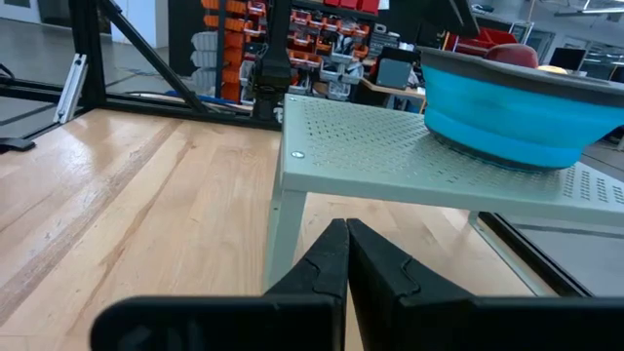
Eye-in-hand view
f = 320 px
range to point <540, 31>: 182.6 inches
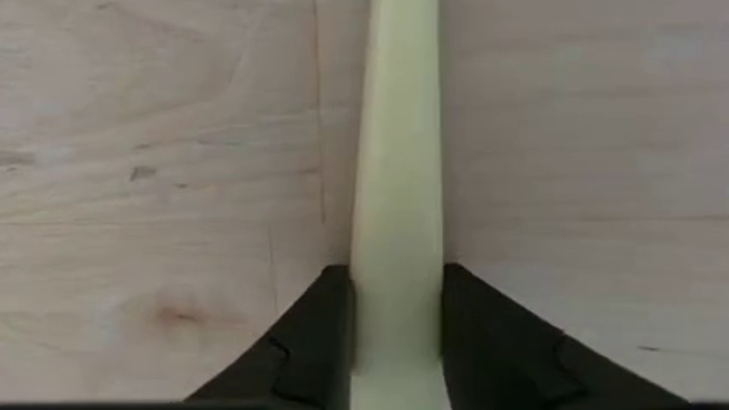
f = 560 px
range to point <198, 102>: 3.6 inches
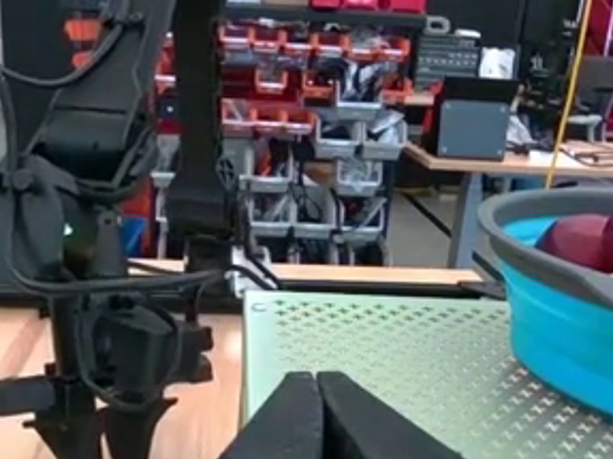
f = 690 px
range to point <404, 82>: 96.3 inches
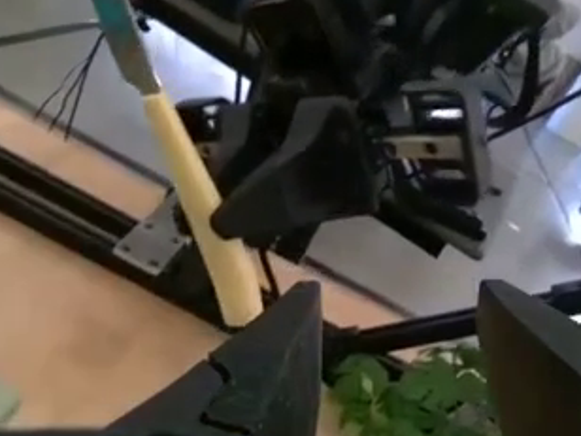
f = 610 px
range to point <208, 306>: 24.0 inches
